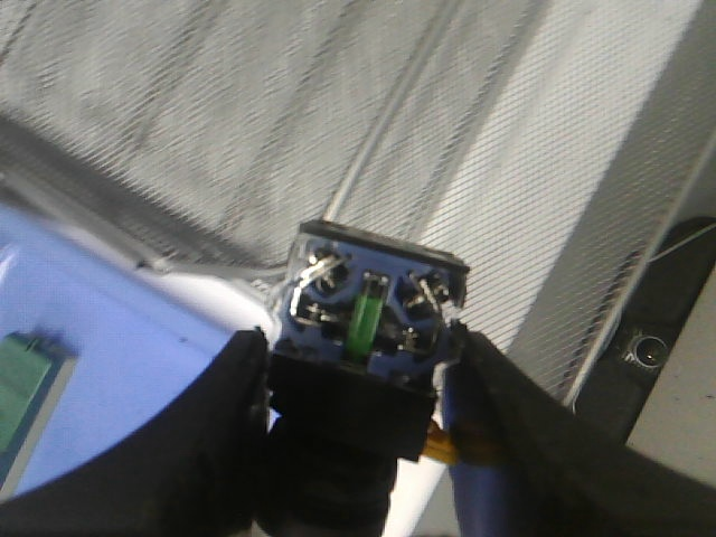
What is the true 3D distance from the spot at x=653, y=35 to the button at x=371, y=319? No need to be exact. Roughly 0.36 meters.
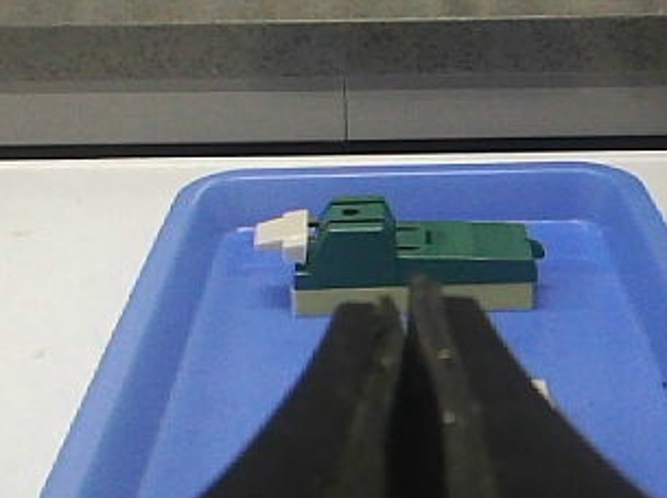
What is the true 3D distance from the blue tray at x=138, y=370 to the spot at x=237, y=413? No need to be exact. Roughly 0.04 meters.
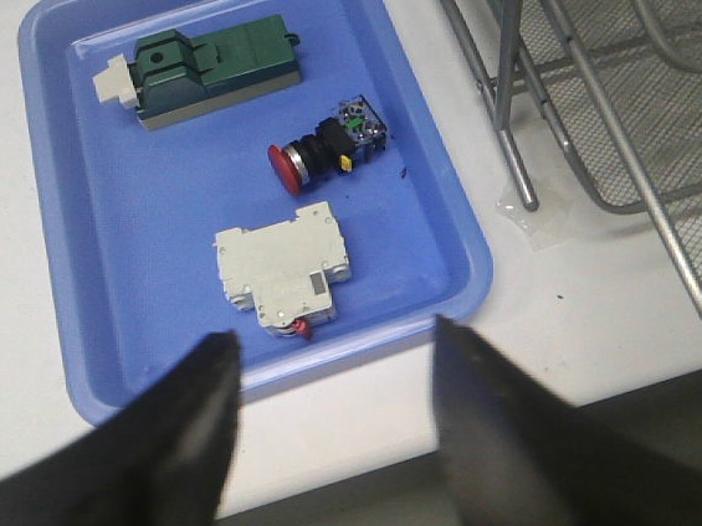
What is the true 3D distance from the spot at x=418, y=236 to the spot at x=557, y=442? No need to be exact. Roughly 0.32 meters.
